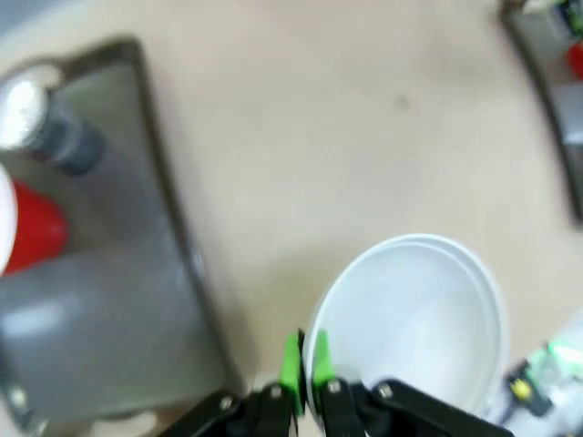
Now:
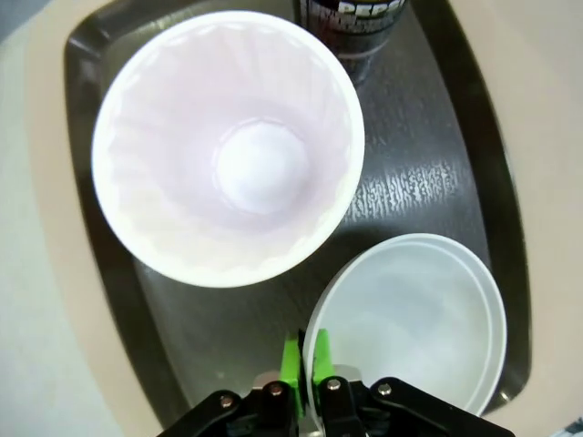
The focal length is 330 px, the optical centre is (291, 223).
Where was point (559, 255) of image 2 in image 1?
[276, 289]
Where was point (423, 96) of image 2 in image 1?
[132, 172]
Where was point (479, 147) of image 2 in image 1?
[169, 205]
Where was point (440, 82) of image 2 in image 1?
[146, 158]
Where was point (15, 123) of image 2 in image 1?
out of view
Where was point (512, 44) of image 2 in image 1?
[223, 110]
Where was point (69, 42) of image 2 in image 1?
out of view
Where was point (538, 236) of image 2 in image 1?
[244, 272]
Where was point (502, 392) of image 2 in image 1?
hidden
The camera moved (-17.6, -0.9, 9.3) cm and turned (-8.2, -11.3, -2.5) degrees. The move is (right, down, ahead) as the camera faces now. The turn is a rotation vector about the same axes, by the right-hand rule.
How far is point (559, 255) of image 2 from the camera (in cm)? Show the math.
Match in image 1: (276, 289)
Lens distortion: too large to triangulate
Depth by eye ≈ 20.5 cm
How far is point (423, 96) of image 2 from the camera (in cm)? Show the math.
Match in image 1: (132, 172)
Lens distortion: too large to triangulate
Depth by eye ≈ 19.9 cm
